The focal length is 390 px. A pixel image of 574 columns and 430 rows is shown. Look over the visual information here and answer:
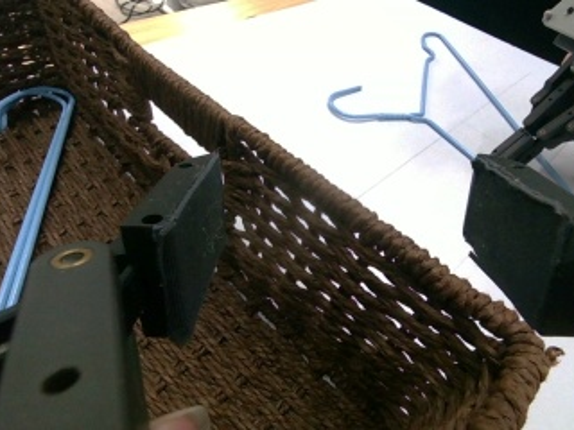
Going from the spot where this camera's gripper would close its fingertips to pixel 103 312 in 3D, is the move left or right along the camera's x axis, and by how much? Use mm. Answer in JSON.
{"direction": "left", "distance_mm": 43}

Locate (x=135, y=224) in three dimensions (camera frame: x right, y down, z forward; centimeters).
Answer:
(-3.0, 0.2, 8.0)

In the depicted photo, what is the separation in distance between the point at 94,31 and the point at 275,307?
194 millimetres

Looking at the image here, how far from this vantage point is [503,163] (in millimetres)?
98

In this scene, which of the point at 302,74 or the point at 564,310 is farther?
the point at 302,74

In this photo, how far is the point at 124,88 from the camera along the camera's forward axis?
0.795 feet

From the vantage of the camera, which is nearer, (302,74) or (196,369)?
(196,369)

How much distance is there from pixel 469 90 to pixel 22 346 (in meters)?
0.484

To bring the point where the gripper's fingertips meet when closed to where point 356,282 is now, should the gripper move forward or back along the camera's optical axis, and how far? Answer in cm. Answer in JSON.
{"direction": "forward", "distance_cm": 5.0}

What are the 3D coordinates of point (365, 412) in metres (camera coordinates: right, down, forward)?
(0.041, 0.104, 0.199)

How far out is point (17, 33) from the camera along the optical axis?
0.304 meters

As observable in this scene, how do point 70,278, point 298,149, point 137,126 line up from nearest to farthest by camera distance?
point 70,278
point 137,126
point 298,149

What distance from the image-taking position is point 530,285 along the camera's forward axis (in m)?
0.083

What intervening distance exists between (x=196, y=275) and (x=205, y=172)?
2.6 centimetres

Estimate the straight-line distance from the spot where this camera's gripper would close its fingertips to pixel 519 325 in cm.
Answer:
6.6

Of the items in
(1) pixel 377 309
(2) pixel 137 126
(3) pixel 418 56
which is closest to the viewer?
(1) pixel 377 309

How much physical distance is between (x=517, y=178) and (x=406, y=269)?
5.2 cm

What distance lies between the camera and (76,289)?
0.069 meters

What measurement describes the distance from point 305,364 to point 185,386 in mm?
64

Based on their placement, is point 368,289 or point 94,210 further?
point 94,210

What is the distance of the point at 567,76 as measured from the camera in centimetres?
30.6

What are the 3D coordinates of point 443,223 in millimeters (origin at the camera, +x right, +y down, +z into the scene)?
(125, 7, 299)

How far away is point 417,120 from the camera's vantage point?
38.7 cm

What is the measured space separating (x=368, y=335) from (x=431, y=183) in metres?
0.203

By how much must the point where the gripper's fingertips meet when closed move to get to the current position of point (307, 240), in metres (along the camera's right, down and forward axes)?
(-0.005, 0.016, 0.064)

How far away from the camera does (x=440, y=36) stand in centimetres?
51.9

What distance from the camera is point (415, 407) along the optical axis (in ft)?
0.536
